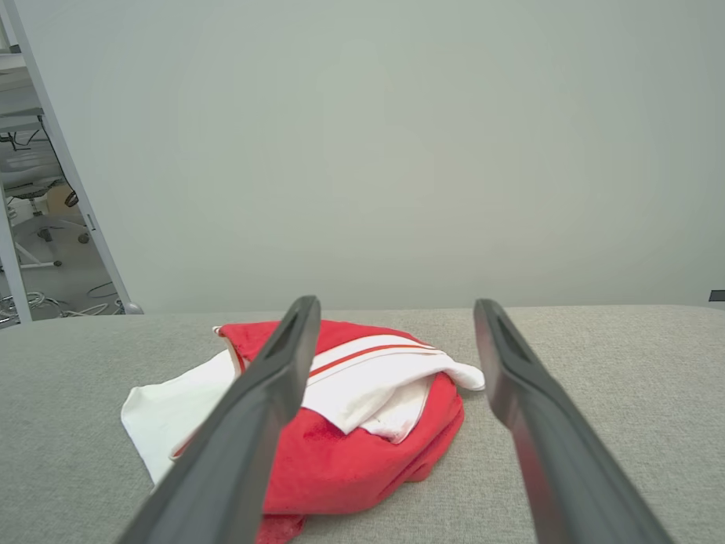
**Question:** Are the camera and the surface at [466, 114] less than 80 centimetres apart? Format: JSON
**Answer:** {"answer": true}

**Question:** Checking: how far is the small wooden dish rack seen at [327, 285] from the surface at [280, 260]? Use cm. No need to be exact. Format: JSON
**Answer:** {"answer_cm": null}

**Question:** garment visible? Format: JSON
**Answer:** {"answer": true}

**Question:** Where in the image can you see a can? Format: JSON
**Answer:** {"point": null}

